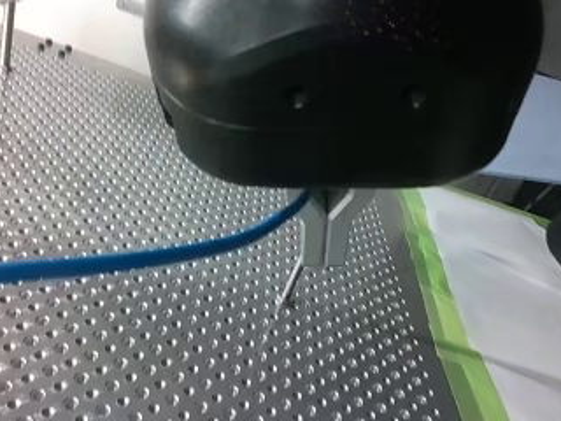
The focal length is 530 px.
I'm trying to tell which is farther from the camera, the spot at (88, 35) or the spot at (49, 69).
the spot at (88, 35)
Which is further into the scene, the spot at (76, 327) or the spot at (42, 88)?
the spot at (42, 88)
The spot at (479, 372) is how far from the camera? Round it.
50 cm
What depth does the camera see the spot at (214, 328) at? Round it.
43 cm
Work out how far the spot at (49, 69) is from the spot at (514, 320). Round it.
68 cm
Tell me the distance between the camera and the spot at (514, 320). Round it.
61 cm
What's the length of the vector from the spot at (214, 328) to the spot at (76, 327)? Round it.
11 cm
